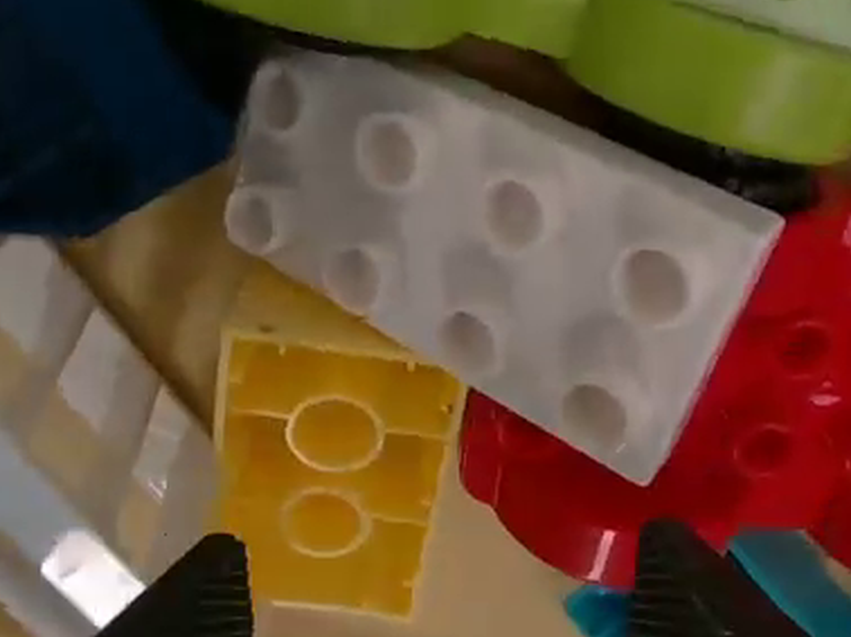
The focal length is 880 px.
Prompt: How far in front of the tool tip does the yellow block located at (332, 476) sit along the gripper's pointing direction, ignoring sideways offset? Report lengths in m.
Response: 0.029 m

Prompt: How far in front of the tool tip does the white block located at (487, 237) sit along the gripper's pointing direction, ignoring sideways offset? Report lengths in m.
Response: 0.021 m

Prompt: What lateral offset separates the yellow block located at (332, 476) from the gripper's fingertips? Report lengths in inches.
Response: Left by 0.6 in

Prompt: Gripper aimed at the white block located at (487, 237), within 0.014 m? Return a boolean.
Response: False

